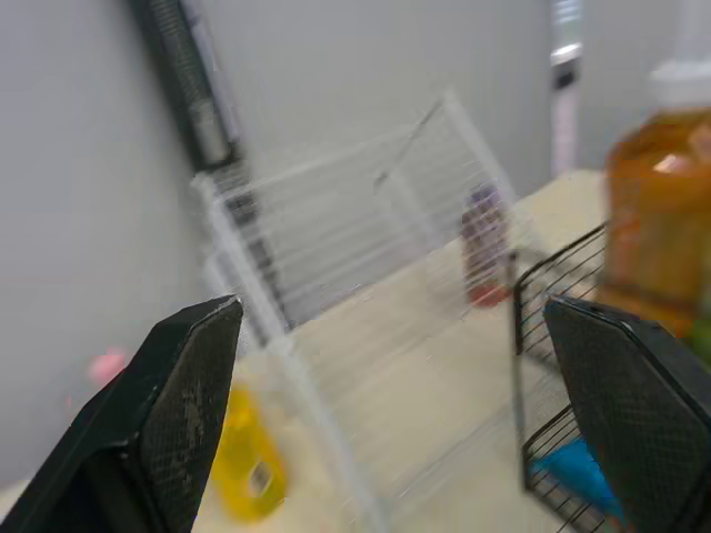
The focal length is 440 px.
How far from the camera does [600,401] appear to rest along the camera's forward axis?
80 mm

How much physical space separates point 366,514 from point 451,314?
312 millimetres

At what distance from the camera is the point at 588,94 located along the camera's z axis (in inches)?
35.53

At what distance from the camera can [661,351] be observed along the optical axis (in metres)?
0.068

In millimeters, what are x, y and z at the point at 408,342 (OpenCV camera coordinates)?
(61, 95, 560)

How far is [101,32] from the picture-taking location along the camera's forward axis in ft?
1.620

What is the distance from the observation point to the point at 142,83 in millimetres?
533

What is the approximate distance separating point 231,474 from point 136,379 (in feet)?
1.082

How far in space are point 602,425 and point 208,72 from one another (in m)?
0.620

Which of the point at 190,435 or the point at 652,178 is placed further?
the point at 652,178

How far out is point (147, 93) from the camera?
53.9 centimetres

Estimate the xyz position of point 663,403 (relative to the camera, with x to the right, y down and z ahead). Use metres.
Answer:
(0.045, 0.020, 0.064)

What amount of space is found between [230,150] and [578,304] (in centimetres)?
59.8

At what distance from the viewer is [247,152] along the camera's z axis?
0.641 metres

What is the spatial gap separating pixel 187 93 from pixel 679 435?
618 millimetres

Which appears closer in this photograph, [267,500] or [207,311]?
[207,311]

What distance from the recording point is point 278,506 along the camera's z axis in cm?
39.7

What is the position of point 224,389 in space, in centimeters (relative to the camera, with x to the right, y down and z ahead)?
(-2.7, 2.4, 8.8)

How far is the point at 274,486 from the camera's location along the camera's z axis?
1.263 feet

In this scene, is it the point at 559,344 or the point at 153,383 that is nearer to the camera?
the point at 153,383

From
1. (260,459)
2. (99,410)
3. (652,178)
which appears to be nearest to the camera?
(99,410)

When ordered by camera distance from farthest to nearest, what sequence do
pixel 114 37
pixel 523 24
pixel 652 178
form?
1. pixel 523 24
2. pixel 114 37
3. pixel 652 178

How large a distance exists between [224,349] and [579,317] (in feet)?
0.236
